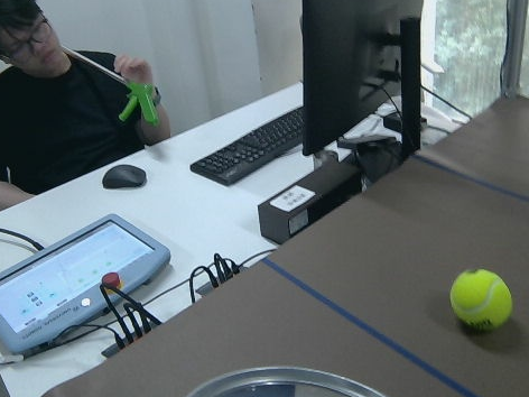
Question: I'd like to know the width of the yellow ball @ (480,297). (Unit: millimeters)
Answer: Somewhere near 66 millimeters.

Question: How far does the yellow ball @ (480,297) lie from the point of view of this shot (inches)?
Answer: Roughly 23.3 inches.

